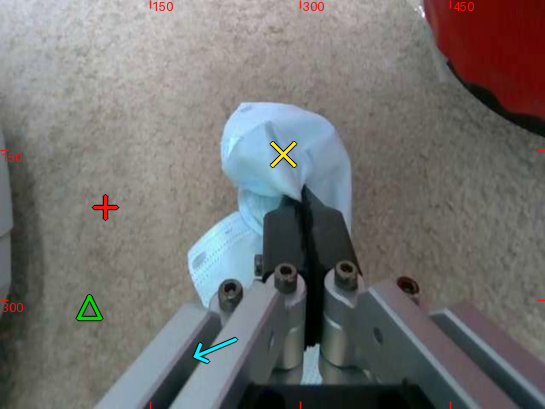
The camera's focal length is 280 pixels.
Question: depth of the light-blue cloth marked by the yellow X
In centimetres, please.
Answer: approx. 12.8 centimetres

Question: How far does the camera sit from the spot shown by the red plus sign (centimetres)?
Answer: approx. 21.1 centimetres

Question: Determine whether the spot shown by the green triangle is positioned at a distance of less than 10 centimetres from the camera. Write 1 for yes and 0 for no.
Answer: 0

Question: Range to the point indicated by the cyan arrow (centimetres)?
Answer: approx. 7.0 centimetres

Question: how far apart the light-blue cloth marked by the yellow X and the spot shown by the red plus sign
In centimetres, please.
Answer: approx. 15.8 centimetres

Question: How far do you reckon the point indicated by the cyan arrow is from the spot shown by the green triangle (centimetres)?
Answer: approx. 15.4 centimetres

